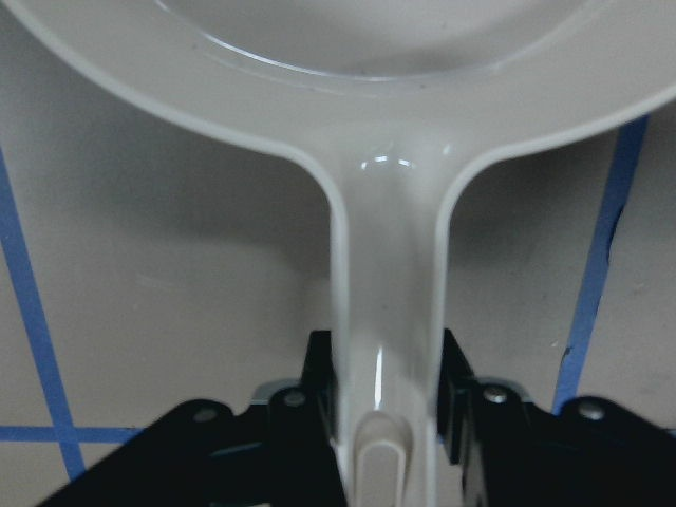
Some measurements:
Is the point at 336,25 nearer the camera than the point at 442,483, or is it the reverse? the point at 336,25
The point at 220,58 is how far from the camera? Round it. roughly 17 centimeters
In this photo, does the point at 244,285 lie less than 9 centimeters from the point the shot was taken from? no
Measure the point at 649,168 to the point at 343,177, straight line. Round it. roughly 12 centimeters
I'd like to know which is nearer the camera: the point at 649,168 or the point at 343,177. the point at 343,177
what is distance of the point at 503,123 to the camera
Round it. roughly 15 centimeters
